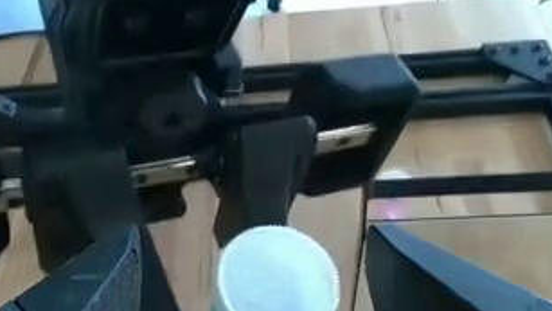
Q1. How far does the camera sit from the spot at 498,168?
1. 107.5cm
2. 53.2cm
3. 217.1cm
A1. 2

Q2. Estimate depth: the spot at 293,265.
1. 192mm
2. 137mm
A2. 2

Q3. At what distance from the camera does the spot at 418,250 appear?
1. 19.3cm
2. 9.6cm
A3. 2

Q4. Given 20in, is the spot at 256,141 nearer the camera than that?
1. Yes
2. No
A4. 1

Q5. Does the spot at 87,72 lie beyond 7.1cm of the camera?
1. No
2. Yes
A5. 2

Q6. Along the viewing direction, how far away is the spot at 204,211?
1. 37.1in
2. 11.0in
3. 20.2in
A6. 3

